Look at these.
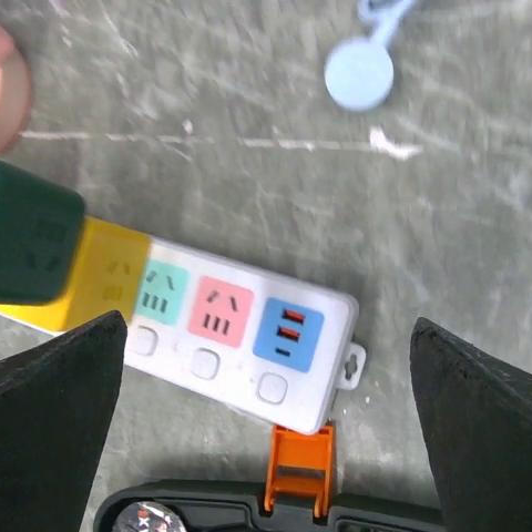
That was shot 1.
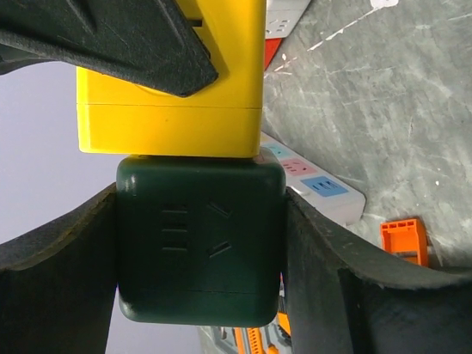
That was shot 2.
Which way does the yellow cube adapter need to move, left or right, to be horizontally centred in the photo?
right
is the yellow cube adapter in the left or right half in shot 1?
left
